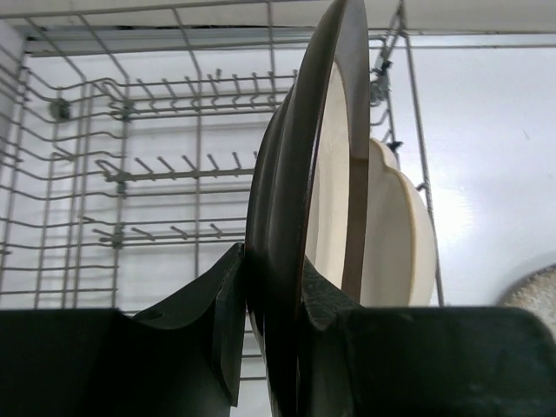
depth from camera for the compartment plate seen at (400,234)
Approximately 25 cm.
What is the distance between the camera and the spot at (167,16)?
About 53 cm.
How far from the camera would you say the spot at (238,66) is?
That's 54 cm.
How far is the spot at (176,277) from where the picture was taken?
The camera is 47 cm from the spot at (176,277).
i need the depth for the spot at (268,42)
Looks like 54 cm.
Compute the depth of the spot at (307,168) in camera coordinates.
10 cm or so.
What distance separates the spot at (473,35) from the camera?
Around 55 cm.
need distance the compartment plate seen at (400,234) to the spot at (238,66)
41 cm
